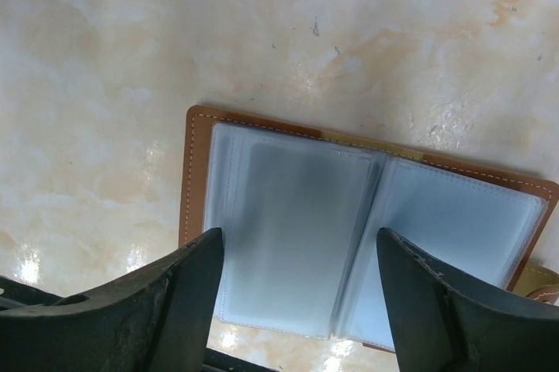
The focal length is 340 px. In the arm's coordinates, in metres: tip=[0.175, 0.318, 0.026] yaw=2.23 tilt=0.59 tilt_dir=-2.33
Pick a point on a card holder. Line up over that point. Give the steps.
Card holder: at (298, 181)
Spot straight below the gripper: (300, 234)
Gap right in the picture ≈ 0.000 m
Gap up in the picture ≈ 0.026 m
Picture right, in the arm's axes = (cos(yaw), sin(yaw)) = (cos(2.23), sin(2.23)) = (-0.612, 0.790)
Picture up, in the arm's axes = (-sin(yaw), cos(yaw)) = (-0.790, -0.612)
Move = gap right · picture right + gap up · picture up = 0.000 · (-0.612, 0.790) + 0.026 · (-0.790, -0.612) = (-0.021, -0.016) m
Goal = tip + move = (0.175, 0.318) + (-0.021, -0.016) = (0.154, 0.302) m
Length of the move = √((-0.021)² + (-0.016)²) = 0.026 m
Lined up before moving (within 0.02 m)? 0.026 ≥ 0.02, so no
